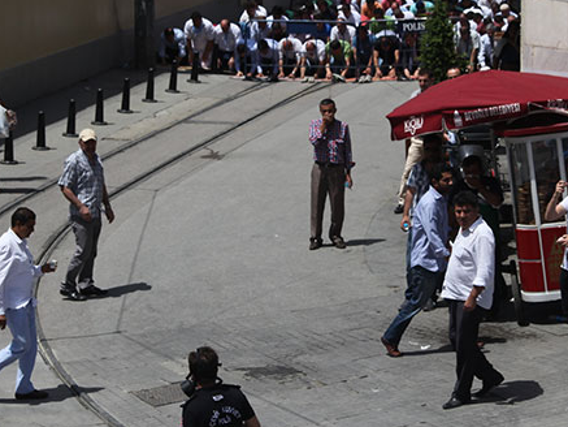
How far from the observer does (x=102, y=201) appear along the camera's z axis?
1731cm

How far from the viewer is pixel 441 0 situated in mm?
31964

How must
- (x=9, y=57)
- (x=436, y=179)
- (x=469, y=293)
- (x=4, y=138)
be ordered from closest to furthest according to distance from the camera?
1. (x=469, y=293)
2. (x=436, y=179)
3. (x=4, y=138)
4. (x=9, y=57)

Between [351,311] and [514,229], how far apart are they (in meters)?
1.89

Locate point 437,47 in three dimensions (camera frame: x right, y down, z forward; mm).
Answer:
(2200, -2378, 26392)

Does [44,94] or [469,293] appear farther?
[44,94]

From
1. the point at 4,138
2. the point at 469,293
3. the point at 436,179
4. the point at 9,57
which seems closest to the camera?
the point at 469,293

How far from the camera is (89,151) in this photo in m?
16.8

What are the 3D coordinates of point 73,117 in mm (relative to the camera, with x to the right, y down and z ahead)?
(-2872, -1305, 25262)

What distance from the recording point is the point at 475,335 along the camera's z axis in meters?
13.9

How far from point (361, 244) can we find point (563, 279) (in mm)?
4721

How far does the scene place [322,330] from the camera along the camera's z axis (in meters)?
16.4

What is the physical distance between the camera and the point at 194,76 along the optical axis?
29.8 m

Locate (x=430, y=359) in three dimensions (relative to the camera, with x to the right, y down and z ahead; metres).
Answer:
(1.23, 1.22, 15.44)

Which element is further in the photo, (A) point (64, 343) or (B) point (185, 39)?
(B) point (185, 39)

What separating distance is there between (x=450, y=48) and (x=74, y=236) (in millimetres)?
9682

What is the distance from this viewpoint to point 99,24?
3035 centimetres

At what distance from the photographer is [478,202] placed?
14088mm

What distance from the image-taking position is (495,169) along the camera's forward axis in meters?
17.6

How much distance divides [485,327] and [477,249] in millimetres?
2812

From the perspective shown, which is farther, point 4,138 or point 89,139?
point 4,138

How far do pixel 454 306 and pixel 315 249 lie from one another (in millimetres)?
4954

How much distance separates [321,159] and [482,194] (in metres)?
2.54
